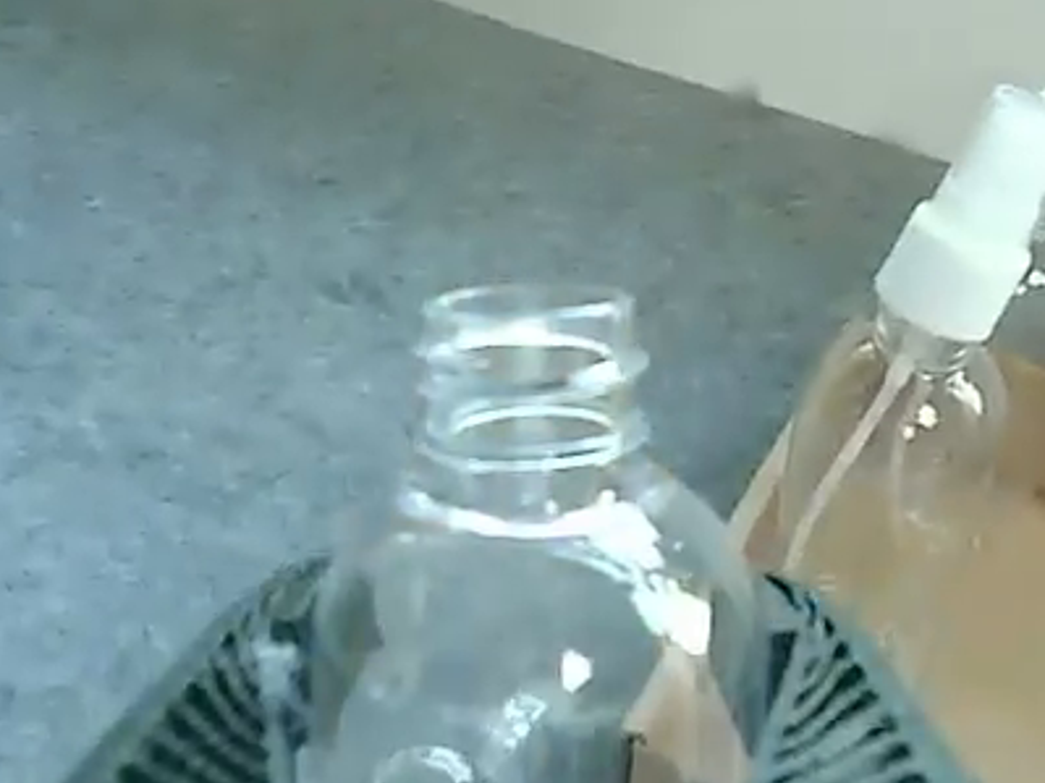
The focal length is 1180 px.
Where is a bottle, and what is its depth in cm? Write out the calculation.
Position in the image: (894, 443)
Edges: (839, 339), (1002, 379)
Apparent size = √((1002 - 839)² + (379 - 339)²) = 168 px
Real size ≈ 3.2 cm
Distance = focal length × real size / apparent size = 1180 × 3.2 / 168 = 22.5 cm
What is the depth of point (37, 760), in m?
0.262
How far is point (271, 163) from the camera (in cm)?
45.4
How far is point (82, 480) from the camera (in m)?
0.326
